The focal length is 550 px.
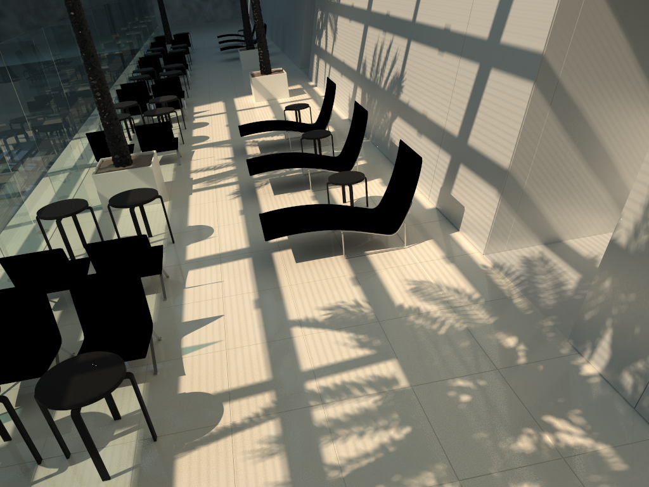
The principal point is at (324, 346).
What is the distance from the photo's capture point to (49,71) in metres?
10.4

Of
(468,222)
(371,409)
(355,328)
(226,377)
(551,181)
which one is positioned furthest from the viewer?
(468,222)

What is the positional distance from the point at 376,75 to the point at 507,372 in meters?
8.31

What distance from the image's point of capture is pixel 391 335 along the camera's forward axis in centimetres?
569

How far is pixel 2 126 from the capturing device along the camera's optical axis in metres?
7.79

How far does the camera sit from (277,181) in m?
10.0

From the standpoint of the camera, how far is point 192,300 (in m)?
6.71

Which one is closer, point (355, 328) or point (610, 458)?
point (610, 458)

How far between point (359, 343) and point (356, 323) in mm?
382

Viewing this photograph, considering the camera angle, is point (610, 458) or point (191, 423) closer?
point (610, 458)

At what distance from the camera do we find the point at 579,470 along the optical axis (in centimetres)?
405

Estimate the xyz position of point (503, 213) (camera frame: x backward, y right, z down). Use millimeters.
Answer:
(-6640, 2151, -1597)

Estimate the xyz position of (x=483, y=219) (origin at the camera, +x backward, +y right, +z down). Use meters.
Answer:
(-6.89, 1.99, -1.59)

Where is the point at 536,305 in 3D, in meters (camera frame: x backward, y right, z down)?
(-5.88, 2.26, -0.44)

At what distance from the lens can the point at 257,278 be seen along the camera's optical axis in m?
7.02

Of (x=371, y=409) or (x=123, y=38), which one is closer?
(x=371, y=409)

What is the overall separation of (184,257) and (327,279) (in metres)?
2.25

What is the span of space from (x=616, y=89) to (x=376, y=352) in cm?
397

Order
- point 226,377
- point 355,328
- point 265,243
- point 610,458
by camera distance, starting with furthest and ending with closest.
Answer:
point 265,243 → point 355,328 → point 226,377 → point 610,458

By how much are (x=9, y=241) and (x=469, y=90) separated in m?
6.22

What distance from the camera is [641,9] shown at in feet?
18.5

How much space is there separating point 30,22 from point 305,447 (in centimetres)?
4536

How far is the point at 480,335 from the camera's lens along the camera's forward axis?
5.54 metres
